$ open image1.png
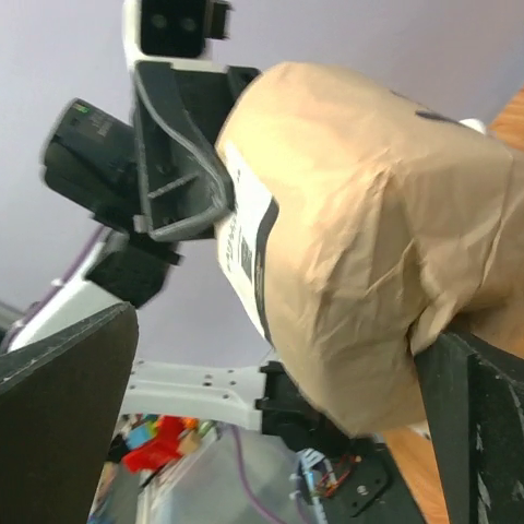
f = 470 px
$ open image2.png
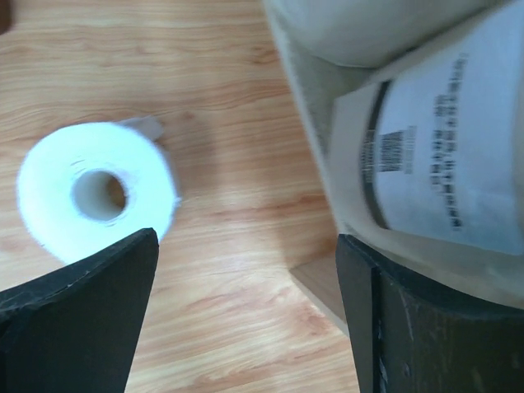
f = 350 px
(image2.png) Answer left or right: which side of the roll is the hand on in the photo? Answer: right
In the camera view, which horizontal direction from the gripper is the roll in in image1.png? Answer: right
